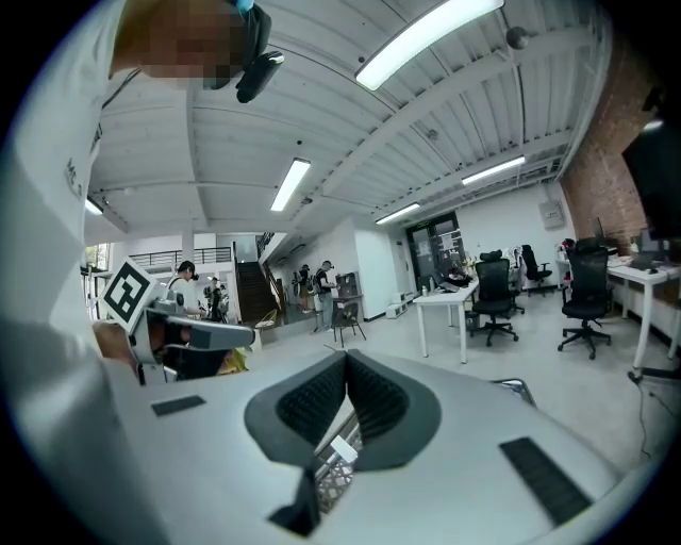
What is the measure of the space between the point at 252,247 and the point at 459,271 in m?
7.667

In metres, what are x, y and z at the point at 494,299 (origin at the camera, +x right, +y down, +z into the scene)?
(2.055, 0.407, 1.748)

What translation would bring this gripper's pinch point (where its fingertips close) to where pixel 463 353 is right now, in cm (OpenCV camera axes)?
(124.0, 83.1, 125.5)

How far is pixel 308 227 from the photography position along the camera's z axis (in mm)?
4437

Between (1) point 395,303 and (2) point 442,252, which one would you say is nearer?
(1) point 395,303

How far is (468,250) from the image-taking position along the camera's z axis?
3.881m

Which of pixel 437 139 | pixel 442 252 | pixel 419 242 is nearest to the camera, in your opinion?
pixel 437 139

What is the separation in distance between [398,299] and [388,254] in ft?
4.513

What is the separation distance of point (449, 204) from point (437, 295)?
338.4 cm

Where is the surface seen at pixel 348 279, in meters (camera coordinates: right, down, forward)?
(0.047, 0.230, 4.084)

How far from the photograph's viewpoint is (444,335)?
2146 mm

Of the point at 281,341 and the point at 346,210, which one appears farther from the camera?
the point at 346,210

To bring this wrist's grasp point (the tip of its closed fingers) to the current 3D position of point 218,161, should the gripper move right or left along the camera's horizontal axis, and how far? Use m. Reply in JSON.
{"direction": "left", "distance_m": 1.632}

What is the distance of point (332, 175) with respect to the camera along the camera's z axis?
2.341 m

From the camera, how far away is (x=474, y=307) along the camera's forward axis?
175.3 cm

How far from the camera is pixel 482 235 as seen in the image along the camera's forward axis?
3.538 m

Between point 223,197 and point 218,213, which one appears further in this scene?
point 218,213

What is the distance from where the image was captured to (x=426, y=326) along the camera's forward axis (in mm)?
2742

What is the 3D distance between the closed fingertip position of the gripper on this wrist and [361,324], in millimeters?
3828

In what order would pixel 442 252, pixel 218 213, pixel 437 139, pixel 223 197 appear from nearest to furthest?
pixel 437 139 < pixel 223 197 < pixel 218 213 < pixel 442 252

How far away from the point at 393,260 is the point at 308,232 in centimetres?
268.6

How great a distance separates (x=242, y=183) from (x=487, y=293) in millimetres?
3979

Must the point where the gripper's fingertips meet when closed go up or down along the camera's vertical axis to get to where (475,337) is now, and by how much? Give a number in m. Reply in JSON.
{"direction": "down", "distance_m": 0.882}

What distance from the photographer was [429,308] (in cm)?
385.9

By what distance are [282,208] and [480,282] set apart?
3227mm

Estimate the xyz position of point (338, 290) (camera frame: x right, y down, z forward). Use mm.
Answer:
(-214, 540, 4372)

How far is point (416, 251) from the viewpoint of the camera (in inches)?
208.29
